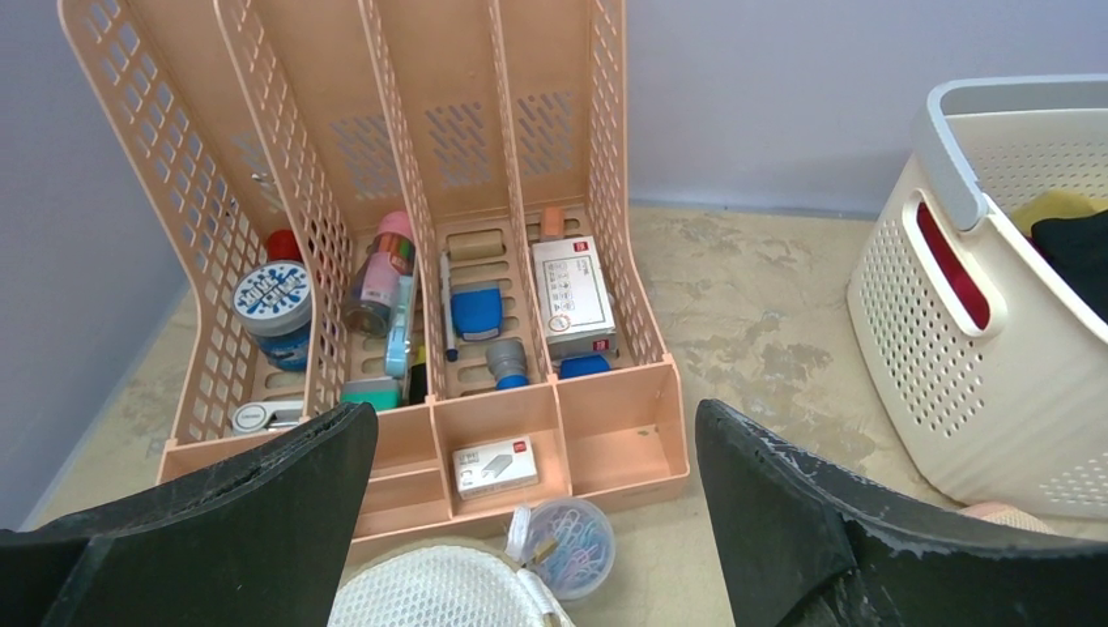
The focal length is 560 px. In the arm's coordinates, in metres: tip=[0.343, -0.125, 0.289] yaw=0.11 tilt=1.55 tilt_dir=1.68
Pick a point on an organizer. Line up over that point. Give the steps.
Organizer: pixel (987, 362)
Spot straight below the gripper: (541, 579)
Error right in the image: about 0.264 m
Error up in the image: about 0.119 m
Image right, in the arm's axes = (cos(yaw), sin(yaw)) = (cos(0.11), sin(0.11)) = (0.994, 0.110)
Image up, in the arm's axes = (-sin(yaw), cos(yaw)) = (-0.110, 0.994)
Move = error right * image right + error up * image up = 0.264 * (0.994, 0.110) + 0.119 * (-0.110, 0.994) = (0.249, 0.147) m
New position = tip + move = (0.343, -0.125) + (0.249, 0.147) = (0.592, 0.022) m
Distance to move = sqrt(0.249^2 + 0.147^2) = 0.289 m
Lined up to begin with (within 0.02 m)? 0.289 >= 0.02, so no
